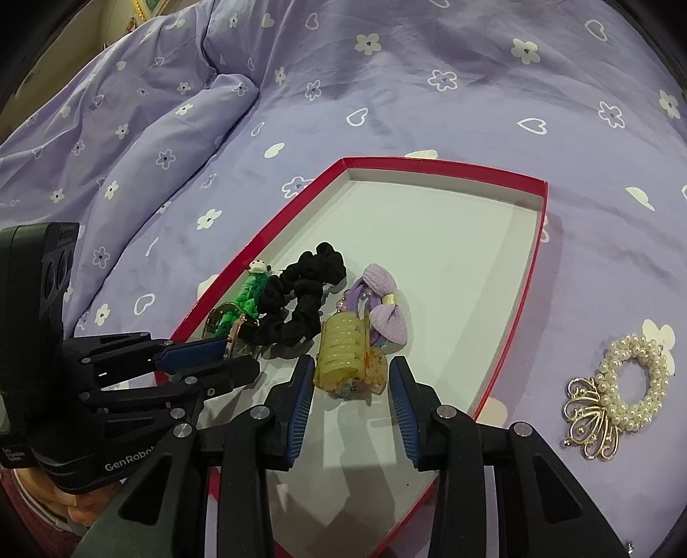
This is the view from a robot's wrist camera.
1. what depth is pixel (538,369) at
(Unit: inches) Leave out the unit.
4.3
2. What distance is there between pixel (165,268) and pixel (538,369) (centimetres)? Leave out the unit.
40.2
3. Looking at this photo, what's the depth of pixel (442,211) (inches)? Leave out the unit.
7.8
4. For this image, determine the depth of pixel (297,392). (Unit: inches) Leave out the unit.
3.6
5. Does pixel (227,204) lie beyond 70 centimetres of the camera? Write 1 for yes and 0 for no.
0
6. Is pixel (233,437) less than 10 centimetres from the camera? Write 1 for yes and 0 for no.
1
